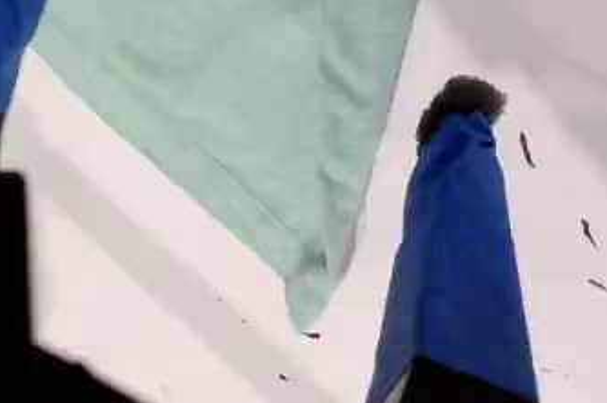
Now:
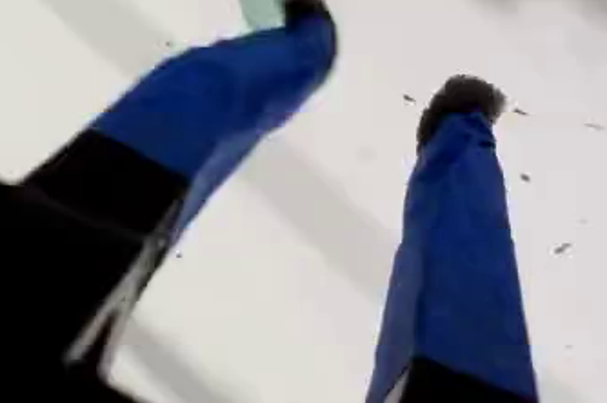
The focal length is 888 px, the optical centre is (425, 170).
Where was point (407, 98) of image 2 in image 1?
hidden
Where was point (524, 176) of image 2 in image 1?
hidden
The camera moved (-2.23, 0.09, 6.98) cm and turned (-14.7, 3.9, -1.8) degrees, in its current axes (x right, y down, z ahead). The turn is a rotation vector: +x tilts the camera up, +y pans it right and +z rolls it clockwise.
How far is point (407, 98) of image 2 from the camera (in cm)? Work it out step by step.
In image 1: hidden, so can't triangulate
Estimated depth ≈ 23.2 cm
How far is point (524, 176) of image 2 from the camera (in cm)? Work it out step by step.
In image 1: hidden, so can't triangulate
Estimated depth ≈ 22.6 cm
